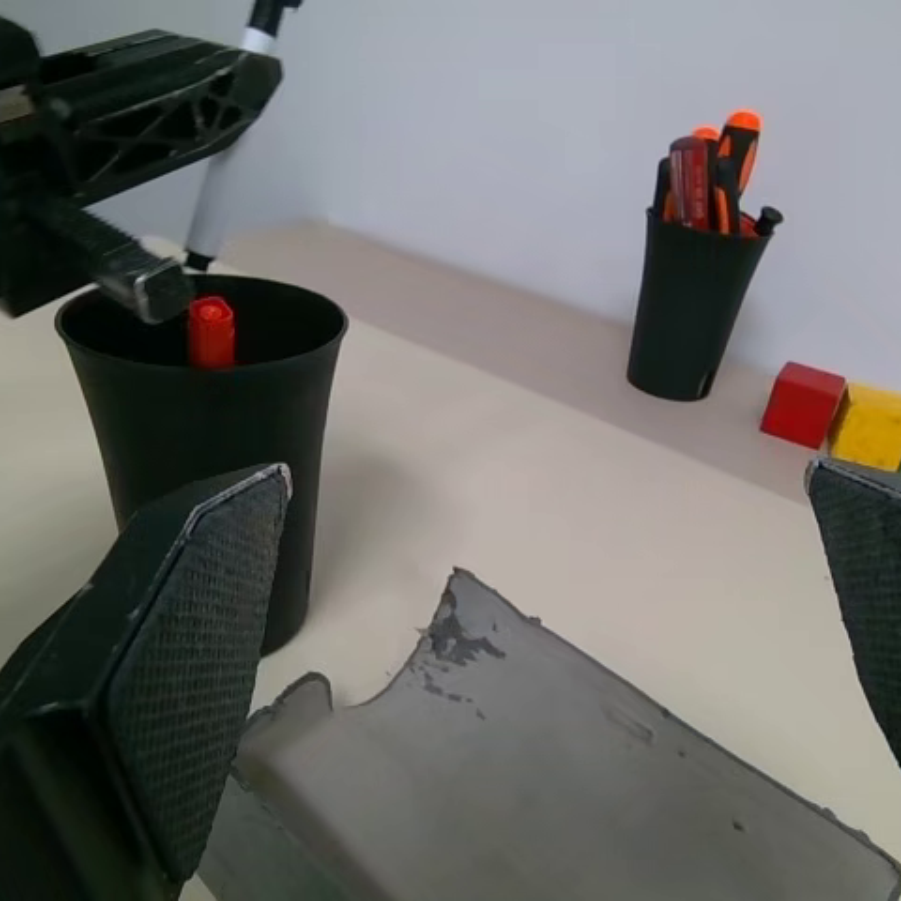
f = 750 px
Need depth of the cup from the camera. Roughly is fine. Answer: around 8 inches
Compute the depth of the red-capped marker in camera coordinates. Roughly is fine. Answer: around 7 inches
